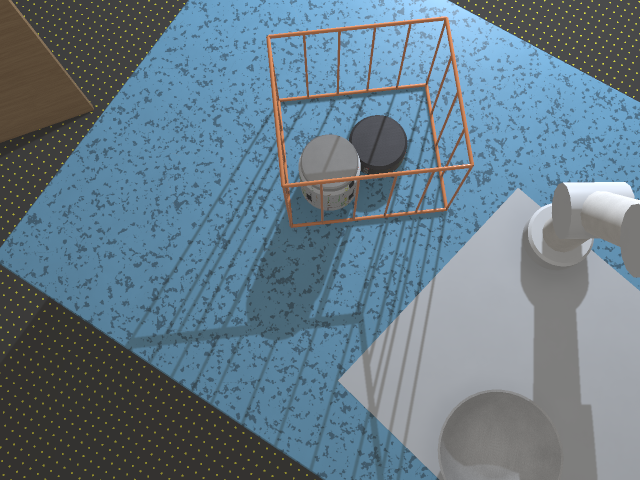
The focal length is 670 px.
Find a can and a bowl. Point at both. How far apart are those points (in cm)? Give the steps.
Can: pixel (379, 144), depth ≈ 97.2 cm
Bowl: pixel (499, 440), depth ≈ 90.0 cm
Offset in the image plane ≈ 43.4 cm
Depth offset = 97.2 − 90.0 = 7.2 cm
Straight-line distance = √(offset in the image plane² + depth offset²) = √(43.4² + 7.2²) = 44.0 cm
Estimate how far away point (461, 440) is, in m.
0.899
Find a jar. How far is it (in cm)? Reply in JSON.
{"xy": [329, 164], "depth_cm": 90.1}
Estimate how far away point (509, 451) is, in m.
0.896
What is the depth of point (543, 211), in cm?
94.5
